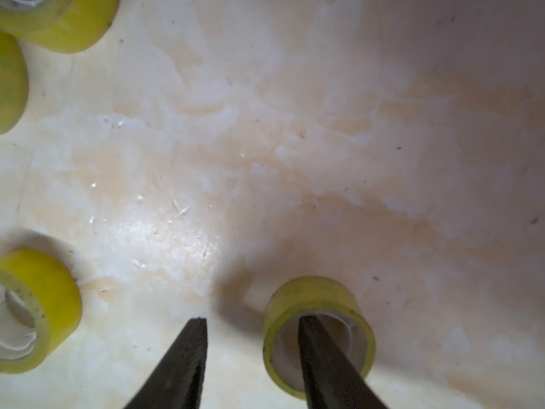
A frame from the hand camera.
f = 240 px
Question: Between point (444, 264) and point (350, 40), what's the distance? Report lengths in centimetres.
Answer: roughly 9.3 cm

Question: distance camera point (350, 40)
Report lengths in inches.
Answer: roughly 3.6 in

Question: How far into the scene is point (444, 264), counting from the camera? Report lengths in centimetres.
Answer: roughly 10.8 cm

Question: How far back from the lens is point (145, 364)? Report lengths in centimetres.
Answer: roughly 11.3 cm

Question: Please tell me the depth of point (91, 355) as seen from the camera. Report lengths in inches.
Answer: roughly 4.4 in

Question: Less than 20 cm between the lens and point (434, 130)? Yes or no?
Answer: yes

